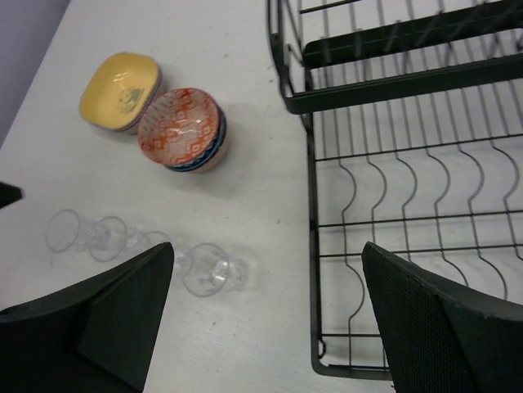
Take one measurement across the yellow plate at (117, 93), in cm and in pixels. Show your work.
Actual size ≈ 14.1 cm
Opposite edges: (99, 125), (138, 55)
Size in pixels = √((138 − 99)² + (125 − 55)²) = 80 px
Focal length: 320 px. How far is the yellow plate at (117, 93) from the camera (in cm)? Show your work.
Distance = focal length × actual size / size in pixels = 320 × 14.1 / 80 = 56.4 cm
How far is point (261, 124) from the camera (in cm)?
48.7
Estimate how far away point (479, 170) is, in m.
0.374
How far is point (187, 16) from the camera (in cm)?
60.2
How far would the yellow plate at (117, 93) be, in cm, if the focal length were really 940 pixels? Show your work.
Distance = focal length × actual size / size in pixels = 940 × 14.1 / 80 = 165.7 cm
